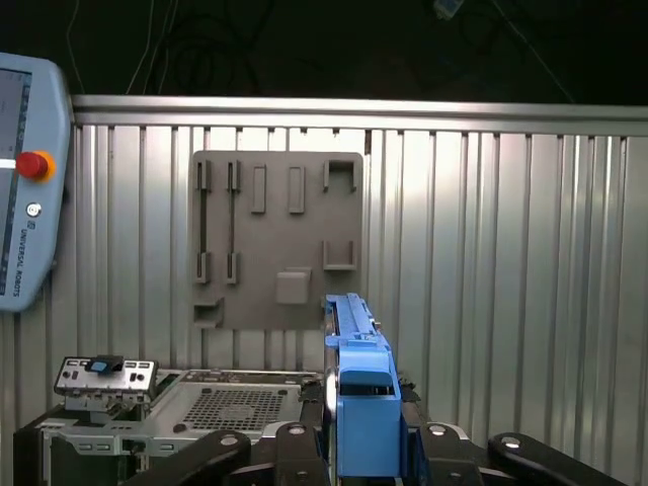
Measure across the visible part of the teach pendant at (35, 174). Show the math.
Physical span ≈ 27.3 cm
Edge pixels: (35, 58), (35, 295)
Span in pixels = 295 − 58 = 237 px
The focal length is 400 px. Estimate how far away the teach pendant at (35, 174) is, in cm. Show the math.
Distance = focal length × physical span / span in pixels = 400 × 27.3 / 237 = 46.1 cm
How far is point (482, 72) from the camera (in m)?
1.304
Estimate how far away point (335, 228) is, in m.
0.488
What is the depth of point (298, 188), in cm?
47.8
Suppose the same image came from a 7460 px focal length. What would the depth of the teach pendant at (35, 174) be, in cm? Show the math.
Distance = focal length × physical span / span in pixels = 7460 × 27.3 / 237 = 859.3 cm
